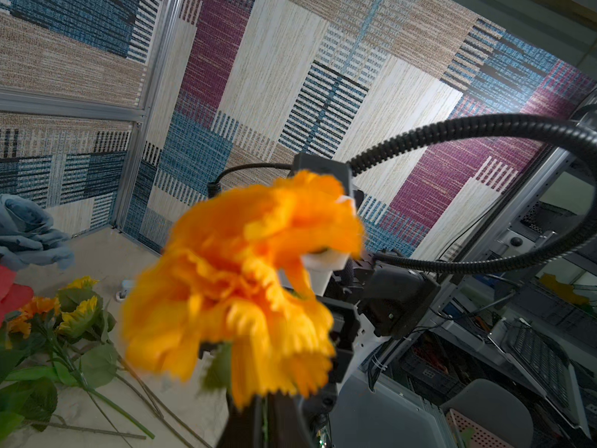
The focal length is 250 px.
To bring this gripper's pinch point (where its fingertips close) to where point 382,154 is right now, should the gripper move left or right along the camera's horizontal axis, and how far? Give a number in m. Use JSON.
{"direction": "right", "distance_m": 0.058}

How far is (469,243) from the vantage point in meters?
0.749

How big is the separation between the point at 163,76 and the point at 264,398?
87.5cm

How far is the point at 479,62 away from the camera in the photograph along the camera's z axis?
0.610 meters

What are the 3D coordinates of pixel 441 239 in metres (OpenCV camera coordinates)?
(0.397, 0.040, 0.753)

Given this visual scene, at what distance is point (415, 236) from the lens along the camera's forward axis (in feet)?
2.481

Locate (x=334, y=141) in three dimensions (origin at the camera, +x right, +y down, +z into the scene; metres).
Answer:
(0.095, -0.212, 0.692)

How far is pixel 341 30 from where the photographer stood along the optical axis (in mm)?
610

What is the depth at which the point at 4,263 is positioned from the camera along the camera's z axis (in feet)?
0.498

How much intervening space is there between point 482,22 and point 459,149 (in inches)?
10.00

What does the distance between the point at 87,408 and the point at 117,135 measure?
0.648m

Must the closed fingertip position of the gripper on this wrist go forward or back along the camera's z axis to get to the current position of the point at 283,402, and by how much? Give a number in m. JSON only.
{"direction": "back", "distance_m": 0.026}

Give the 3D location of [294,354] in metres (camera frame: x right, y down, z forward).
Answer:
(-0.002, 0.035, 0.074)

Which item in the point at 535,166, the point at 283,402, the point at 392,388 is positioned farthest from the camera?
the point at 392,388

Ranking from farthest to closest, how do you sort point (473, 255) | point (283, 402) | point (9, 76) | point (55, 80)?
1. point (473, 255)
2. point (55, 80)
3. point (9, 76)
4. point (283, 402)

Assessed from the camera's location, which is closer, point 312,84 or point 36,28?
point 36,28

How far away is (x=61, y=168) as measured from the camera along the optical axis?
1.894 ft

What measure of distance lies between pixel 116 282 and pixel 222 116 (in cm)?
53.4

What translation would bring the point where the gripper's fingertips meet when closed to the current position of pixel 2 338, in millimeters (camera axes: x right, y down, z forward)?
(-182, 22, 49)

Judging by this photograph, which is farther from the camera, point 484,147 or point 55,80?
point 484,147

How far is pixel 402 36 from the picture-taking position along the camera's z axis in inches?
23.71

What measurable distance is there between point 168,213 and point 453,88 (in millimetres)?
897

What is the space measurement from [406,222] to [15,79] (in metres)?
0.929

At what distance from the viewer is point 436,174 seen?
2.287 ft

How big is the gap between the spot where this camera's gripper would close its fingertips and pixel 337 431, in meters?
0.742

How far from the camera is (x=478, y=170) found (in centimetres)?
68.7

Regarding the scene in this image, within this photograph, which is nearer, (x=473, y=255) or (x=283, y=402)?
(x=283, y=402)
